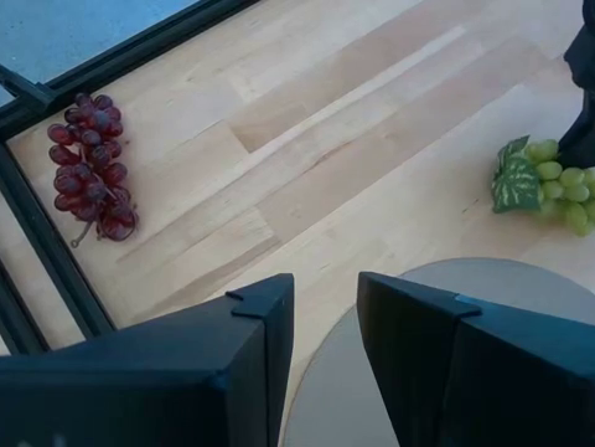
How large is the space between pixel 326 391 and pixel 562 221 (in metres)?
0.289

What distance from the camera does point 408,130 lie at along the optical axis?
421mm

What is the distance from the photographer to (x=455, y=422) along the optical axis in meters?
0.066

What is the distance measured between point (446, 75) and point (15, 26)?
1494mm

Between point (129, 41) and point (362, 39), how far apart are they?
24.6 cm

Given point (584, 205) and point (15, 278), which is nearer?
point (15, 278)

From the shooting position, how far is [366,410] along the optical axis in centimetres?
34.4

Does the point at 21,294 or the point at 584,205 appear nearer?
the point at 21,294

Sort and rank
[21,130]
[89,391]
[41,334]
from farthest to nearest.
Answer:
1. [21,130]
2. [41,334]
3. [89,391]

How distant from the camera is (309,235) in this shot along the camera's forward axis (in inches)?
15.03

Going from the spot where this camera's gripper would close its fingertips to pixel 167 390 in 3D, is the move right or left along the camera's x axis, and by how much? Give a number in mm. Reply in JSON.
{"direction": "left", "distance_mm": 18}

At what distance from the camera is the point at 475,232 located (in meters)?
0.397

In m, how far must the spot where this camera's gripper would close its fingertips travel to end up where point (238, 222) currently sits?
0.277

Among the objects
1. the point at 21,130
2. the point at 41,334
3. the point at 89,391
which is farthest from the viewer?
the point at 21,130

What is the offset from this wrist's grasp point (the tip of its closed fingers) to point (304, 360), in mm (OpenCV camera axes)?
(-1, 100, 242)

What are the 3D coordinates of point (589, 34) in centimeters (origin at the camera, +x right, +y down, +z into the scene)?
(21.1, -13.7, 29.5)

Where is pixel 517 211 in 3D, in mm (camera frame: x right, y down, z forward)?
(220, -12, 407)

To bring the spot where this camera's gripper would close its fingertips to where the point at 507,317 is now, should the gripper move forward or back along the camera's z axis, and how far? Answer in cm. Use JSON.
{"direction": "back", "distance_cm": 4.4}

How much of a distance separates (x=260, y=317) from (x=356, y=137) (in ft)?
1.201

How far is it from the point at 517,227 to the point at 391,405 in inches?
14.53

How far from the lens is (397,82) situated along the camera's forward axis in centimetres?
43.5

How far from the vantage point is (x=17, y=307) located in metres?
0.327

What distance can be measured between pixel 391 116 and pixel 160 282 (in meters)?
0.284

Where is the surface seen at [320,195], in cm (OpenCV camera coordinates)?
(2.2, -2.7, 39.3)

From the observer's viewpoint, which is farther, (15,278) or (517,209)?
(517,209)

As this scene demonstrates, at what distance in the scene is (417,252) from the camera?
0.386 metres

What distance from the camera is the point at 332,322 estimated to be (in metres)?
0.362
